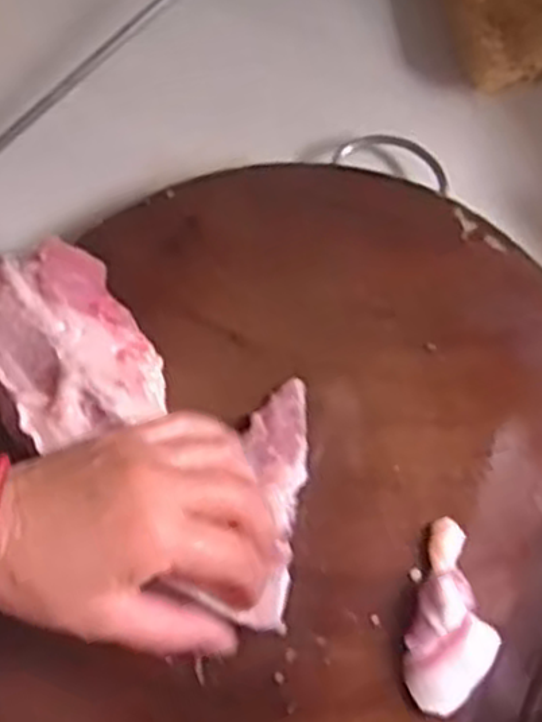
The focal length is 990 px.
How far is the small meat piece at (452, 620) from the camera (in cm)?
43.8
